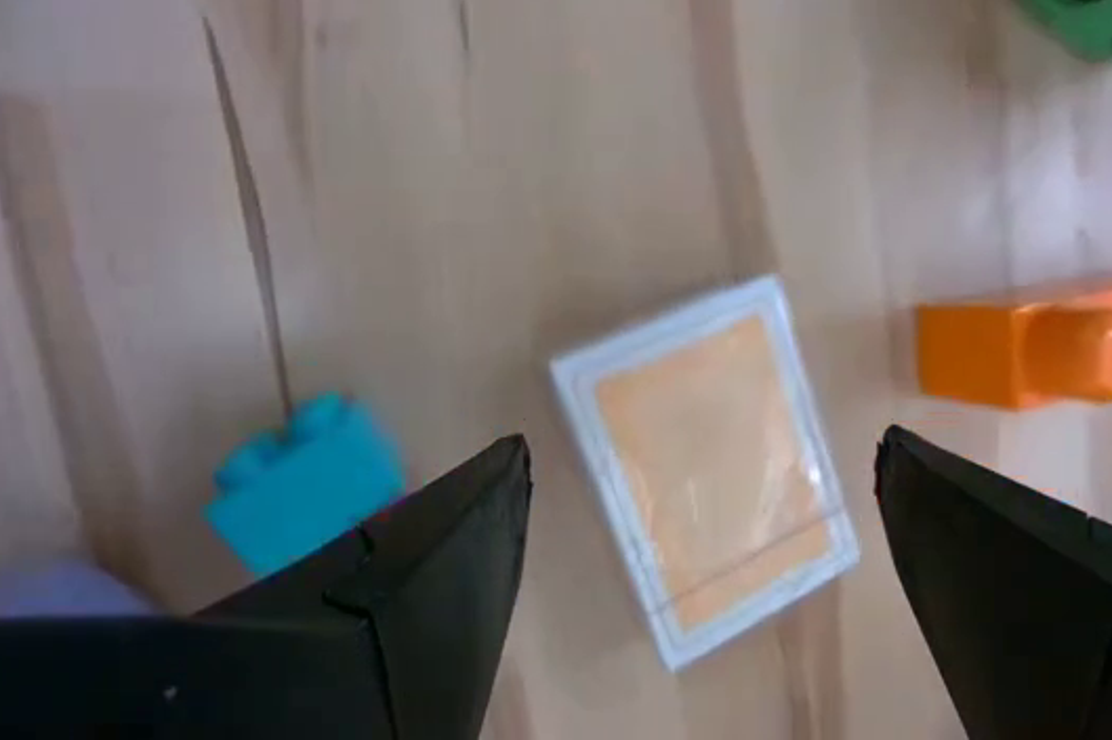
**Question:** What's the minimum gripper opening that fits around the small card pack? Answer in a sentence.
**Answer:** From the image, the width of the small card pack is estimated at 0.07m.

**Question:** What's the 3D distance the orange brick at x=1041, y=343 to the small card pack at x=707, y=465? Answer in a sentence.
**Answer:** The distance separating the orange brick at x=1041, y=343 and the small card pack is roughly 0.10m.

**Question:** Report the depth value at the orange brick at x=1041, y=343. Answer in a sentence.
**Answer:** The z-distance from the camera to the orange brick at x=1041, y=343 is 0.19m.

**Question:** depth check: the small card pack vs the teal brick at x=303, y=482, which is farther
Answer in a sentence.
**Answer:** Between the small card pack and the teal brick at x=303, y=482, the greater distance from the camera belongs to the small card pack.

